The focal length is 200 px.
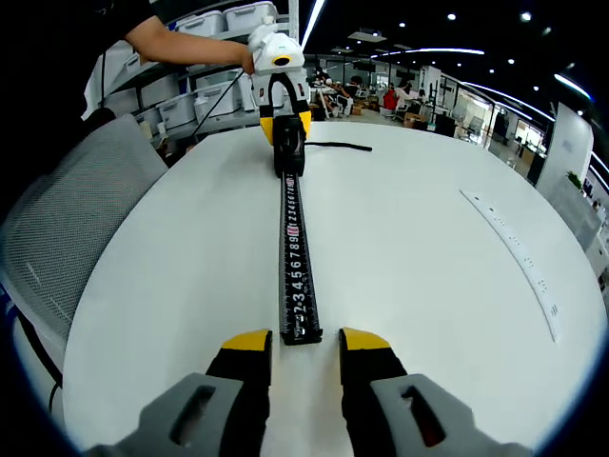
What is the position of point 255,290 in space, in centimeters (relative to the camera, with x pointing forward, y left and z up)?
(15.2, 4.2, -4.4)

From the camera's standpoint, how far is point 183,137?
971 millimetres

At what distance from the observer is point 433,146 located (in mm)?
459

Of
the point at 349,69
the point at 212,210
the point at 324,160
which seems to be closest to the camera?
the point at 212,210

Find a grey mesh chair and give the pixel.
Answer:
(68,218)

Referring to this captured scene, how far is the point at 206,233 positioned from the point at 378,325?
0.623 feet

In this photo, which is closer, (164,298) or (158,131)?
(164,298)

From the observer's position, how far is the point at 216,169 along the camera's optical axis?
0.33 metres

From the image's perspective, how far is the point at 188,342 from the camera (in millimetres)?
115

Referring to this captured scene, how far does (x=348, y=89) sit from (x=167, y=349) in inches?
196.36

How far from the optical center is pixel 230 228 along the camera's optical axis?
0.678ft

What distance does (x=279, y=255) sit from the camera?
0.17 metres

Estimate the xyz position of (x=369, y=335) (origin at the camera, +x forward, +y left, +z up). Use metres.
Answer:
(0.095, -0.033, -0.053)

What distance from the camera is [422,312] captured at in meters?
0.13

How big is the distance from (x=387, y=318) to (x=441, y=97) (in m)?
6.34

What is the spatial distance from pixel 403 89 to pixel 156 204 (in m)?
5.62

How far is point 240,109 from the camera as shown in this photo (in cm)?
118.6

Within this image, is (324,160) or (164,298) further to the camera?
(324,160)
